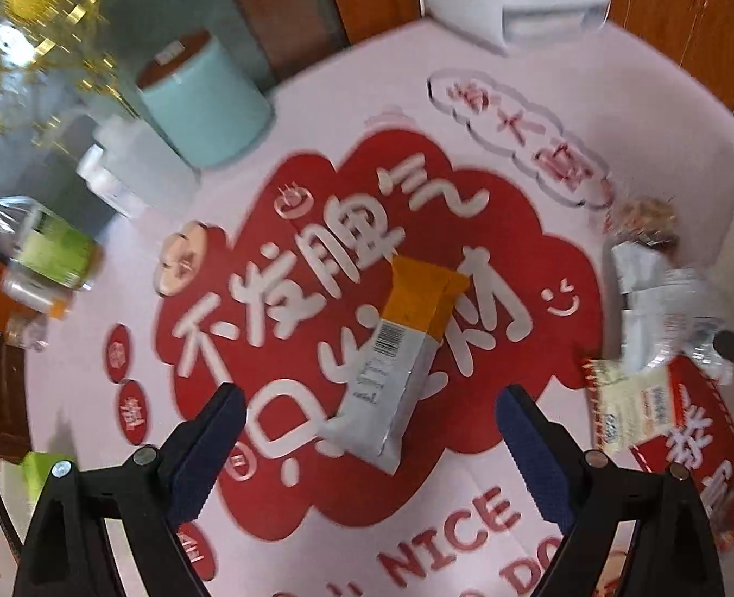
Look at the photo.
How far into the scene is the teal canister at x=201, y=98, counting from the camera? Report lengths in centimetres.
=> 23
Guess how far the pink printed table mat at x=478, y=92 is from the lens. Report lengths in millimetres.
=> 276
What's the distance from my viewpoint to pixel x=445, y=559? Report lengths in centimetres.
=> 16
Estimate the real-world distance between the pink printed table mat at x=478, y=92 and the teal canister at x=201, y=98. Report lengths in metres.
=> 0.27
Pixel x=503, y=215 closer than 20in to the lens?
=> Yes.
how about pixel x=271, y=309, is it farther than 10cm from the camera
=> Yes.
